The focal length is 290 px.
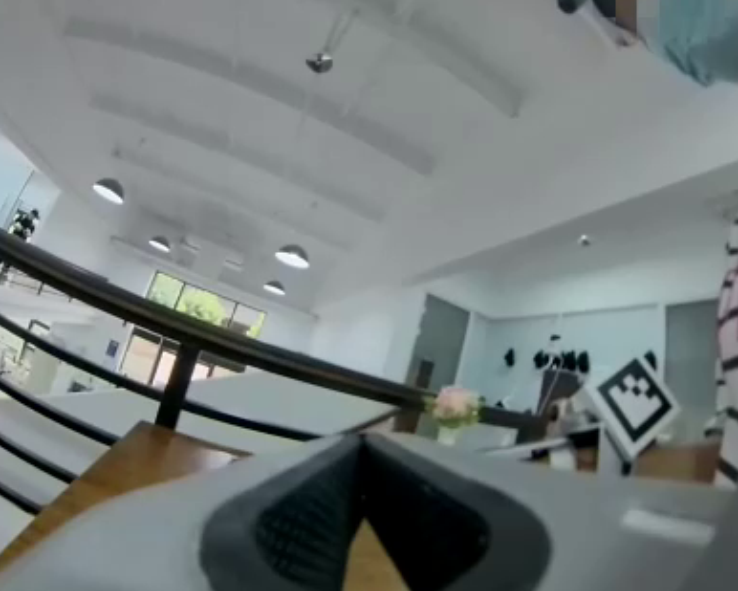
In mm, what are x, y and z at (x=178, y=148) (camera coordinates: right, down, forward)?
(-3244, -2561, 4052)

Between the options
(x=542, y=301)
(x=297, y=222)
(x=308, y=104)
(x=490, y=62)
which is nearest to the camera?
(x=490, y=62)

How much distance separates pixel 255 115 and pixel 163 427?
415.2 centimetres

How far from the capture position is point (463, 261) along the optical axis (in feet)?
8.993

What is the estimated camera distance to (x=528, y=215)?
202.1 cm

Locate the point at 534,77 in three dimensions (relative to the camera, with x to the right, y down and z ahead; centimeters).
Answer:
(156.3, -200.8, 211.4)

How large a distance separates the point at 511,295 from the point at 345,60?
12.268 feet

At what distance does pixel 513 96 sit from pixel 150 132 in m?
5.317

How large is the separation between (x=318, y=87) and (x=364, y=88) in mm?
566

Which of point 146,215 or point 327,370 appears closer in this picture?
point 327,370

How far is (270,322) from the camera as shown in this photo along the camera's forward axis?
659.1 centimetres

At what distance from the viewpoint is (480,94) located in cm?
232.4

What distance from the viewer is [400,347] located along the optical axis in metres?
3.964

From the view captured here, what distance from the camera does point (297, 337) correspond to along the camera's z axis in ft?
22.091

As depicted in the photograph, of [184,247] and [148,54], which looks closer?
[148,54]

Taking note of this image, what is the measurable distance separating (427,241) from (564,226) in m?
1.704

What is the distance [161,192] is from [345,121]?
436.7 centimetres

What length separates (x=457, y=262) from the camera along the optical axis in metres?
2.799

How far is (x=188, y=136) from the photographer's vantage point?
3.772 meters

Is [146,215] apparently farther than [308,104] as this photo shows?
Yes

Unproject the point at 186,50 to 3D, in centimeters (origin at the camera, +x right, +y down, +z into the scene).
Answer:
(-224.6, -311.2, 256.0)

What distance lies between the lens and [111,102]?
3.130m

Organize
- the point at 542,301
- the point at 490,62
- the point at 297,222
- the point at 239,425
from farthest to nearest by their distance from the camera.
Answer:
the point at 297,222 → the point at 542,301 → the point at 490,62 → the point at 239,425
